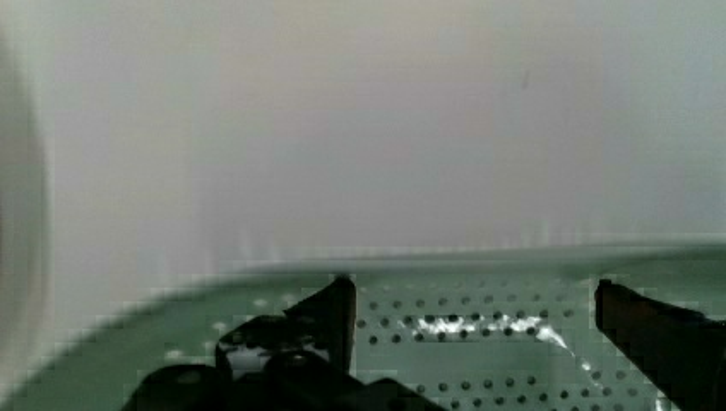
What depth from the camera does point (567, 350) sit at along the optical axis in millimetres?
197

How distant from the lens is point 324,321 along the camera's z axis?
4.92 inches

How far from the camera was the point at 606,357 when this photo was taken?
7.70 inches

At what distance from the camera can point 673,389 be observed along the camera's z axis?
13.0 cm

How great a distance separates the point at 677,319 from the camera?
0.131 m

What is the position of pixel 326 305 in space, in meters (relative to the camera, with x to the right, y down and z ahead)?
(-0.011, 0.027, 0.132)

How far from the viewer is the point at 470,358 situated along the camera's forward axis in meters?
0.198

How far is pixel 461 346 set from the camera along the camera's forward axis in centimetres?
19.9

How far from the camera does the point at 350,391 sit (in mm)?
90

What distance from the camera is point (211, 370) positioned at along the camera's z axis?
10.0 cm
